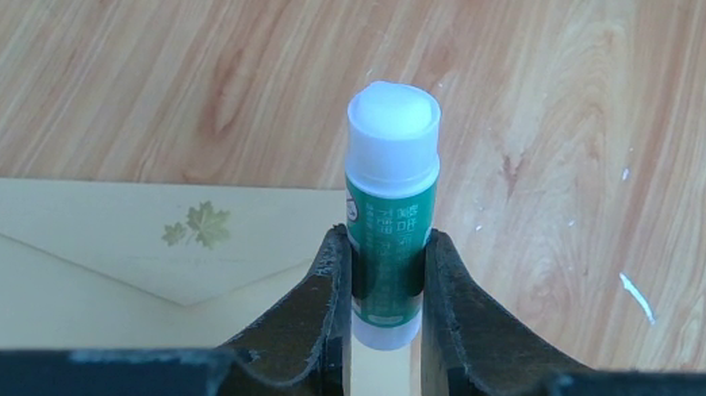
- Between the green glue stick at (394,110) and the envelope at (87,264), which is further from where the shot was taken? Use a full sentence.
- For the envelope at (87,264) versus the green glue stick at (394,110), the deeper object is the envelope.
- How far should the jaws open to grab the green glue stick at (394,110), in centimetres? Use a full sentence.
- The green glue stick at (394,110) is approximately 1.8 cm in width.
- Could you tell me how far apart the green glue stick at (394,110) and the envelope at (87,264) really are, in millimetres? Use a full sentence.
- A straight line from the green glue stick at (394,110) to the envelope at (87,264) would be 229 mm long.
